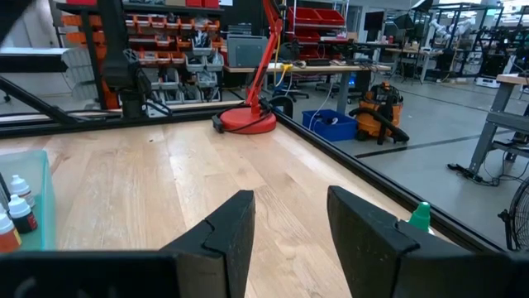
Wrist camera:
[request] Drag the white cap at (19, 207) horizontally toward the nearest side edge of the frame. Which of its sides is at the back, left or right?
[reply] right
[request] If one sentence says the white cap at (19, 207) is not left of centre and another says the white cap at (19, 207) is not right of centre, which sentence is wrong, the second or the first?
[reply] the first
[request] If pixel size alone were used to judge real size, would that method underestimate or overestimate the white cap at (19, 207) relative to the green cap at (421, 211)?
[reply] underestimate
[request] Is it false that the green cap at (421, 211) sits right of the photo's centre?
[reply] no
